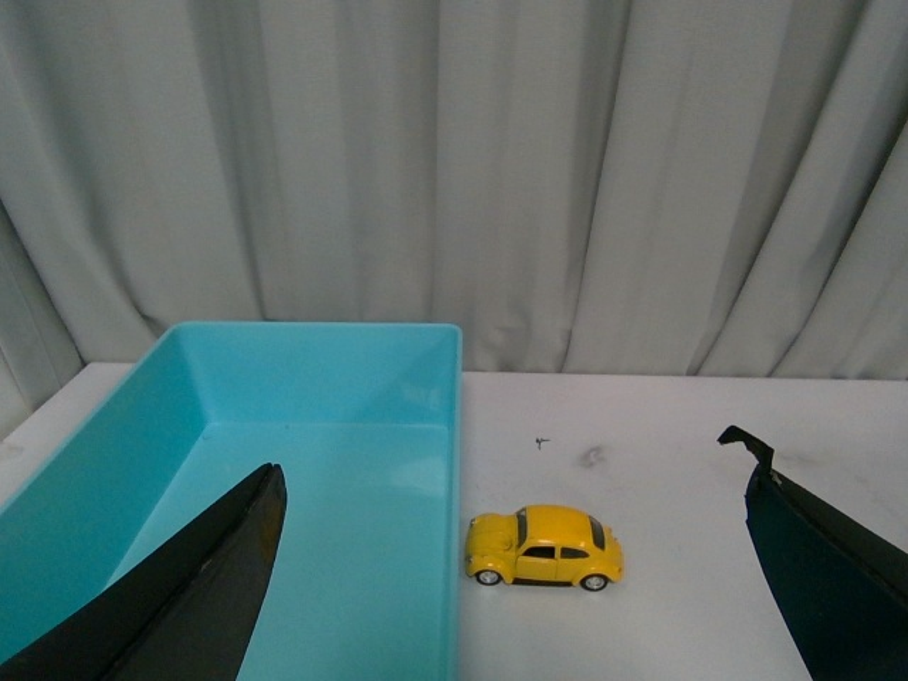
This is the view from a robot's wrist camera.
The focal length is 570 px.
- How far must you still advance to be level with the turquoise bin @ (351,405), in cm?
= 33.9
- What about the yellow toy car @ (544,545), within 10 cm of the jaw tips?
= no
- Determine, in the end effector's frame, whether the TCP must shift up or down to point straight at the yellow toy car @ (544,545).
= down
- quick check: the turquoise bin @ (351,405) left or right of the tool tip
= left
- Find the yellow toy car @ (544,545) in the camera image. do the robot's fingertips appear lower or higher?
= higher
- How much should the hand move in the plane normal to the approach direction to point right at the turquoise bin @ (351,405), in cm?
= 10.0 to the left, then 22.9 down
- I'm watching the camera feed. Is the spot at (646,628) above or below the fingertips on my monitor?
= below
